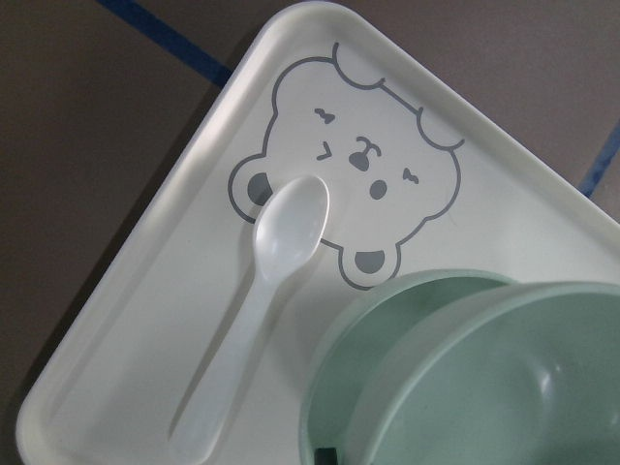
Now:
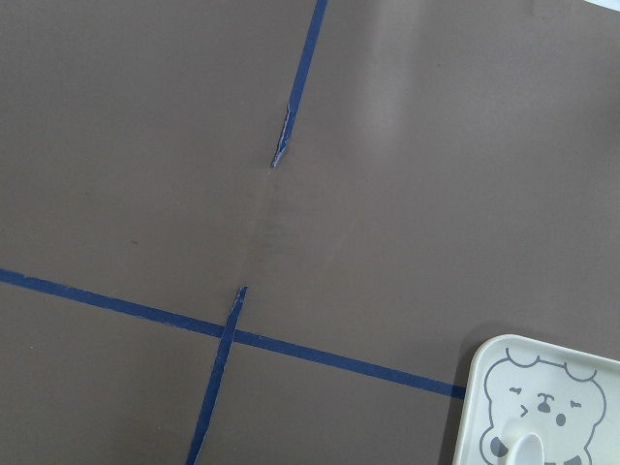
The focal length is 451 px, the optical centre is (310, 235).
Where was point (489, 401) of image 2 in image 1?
[274, 114]
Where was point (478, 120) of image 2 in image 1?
out of view
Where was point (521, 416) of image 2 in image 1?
[318, 158]
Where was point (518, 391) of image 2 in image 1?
[328, 119]
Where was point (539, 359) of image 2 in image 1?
[382, 84]
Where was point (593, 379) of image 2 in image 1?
[454, 151]
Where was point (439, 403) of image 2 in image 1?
[188, 85]
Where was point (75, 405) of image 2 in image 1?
out of view
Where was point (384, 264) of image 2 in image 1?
out of view
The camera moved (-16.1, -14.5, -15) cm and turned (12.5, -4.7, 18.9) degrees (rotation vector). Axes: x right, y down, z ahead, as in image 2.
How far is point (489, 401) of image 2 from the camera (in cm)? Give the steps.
Match in image 1: (274, 114)
Lens distortion: small
Without the rotation = (274, 114) rotated by (-12.5, 4.7, -18.9) degrees = (291, 225)
Disparity in x = 291 - 489 = -198 px
Pixels from centre = 291 - 310 = -19 px
Depth = (focal length * move right - pixels from centre * move ahead) / disparity = (451 * (-16.1) - (-19) * (-15)) / (-198) = (-7261.1 - 285) / (-198) = -7546.1 / (-198) = 38.1 cm
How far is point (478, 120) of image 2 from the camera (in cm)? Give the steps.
Match in image 1: out of view, so can't triangulate
Depth by eye ~ 42.0 cm
